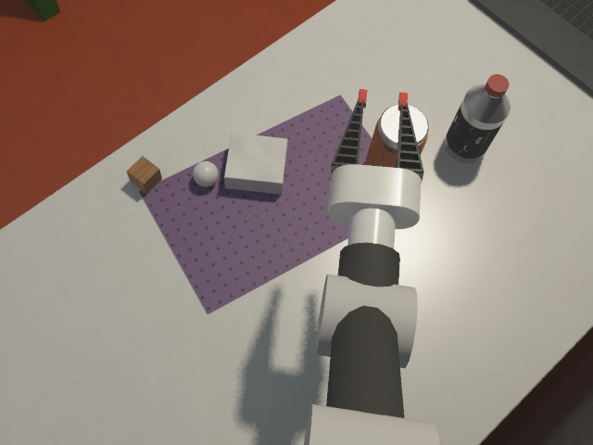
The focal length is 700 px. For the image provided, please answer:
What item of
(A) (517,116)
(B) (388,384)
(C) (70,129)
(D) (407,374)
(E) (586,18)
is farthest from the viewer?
(C) (70,129)

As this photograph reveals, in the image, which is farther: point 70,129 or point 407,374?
point 70,129

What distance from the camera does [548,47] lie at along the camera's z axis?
3.953 ft

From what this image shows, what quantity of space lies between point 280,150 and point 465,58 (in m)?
0.385

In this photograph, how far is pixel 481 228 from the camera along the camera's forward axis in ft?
3.516

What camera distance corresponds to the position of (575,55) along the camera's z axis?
1202 mm

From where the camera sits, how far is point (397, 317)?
25.26 inches

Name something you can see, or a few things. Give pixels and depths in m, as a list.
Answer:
- block [144,174]: 1.037 m
- bottle [478,120]: 1.010 m
- ball [206,173]: 1.042 m
- box [256,163]: 1.052 m

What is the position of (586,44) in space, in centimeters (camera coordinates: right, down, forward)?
(50.3, -31.0, 121.3)

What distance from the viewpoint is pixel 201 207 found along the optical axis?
3.475 ft

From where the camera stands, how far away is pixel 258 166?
1.050 meters

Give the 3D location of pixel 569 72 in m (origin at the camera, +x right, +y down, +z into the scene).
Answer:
(0.463, -0.254, 1.186)

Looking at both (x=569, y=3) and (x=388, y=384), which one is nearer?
(x=388, y=384)

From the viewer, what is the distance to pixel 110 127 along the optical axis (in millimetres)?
2125

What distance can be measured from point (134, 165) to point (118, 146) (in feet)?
3.629

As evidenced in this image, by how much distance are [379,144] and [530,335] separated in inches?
13.82

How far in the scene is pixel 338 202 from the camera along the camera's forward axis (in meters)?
0.710

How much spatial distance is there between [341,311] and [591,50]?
2.713 ft
